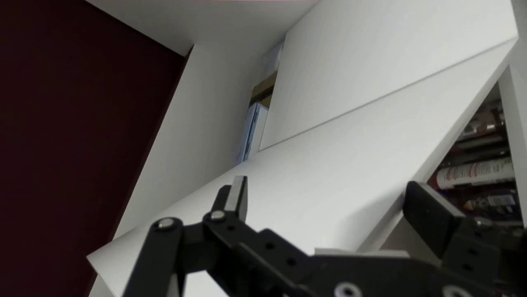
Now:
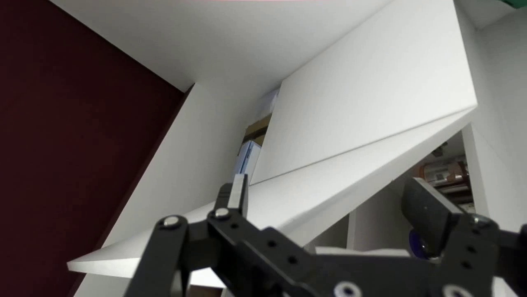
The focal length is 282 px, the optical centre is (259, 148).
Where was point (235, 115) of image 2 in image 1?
[240, 76]
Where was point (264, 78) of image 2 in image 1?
[267, 32]
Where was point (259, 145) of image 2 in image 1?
[266, 107]
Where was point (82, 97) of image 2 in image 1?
[79, 73]
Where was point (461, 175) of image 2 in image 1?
[494, 125]
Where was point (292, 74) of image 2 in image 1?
[297, 24]
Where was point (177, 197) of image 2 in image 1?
[188, 167]
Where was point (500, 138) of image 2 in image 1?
out of view
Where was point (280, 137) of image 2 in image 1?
[287, 96]
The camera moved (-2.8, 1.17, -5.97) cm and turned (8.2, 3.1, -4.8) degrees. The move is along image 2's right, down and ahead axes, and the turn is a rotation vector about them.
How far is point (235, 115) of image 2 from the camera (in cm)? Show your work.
In image 1: (240, 76)
Lens distortion: small
Without the rotation = (240, 76) rotated by (-8.2, -3.1, 4.8) degrees = (230, 116)
Shift in x = 230 - 235 = -5 px, too small to triangulate
Depth by eye ~ 171.4 cm
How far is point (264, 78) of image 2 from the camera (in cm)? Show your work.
In image 1: (267, 32)
Lens distortion: small
Without the rotation = (267, 32) rotated by (-8.2, -3.1, 4.8) degrees = (259, 77)
Shift in x = 259 - 264 = -5 px, too small to triangulate
Depth by eye ~ 144.5 cm
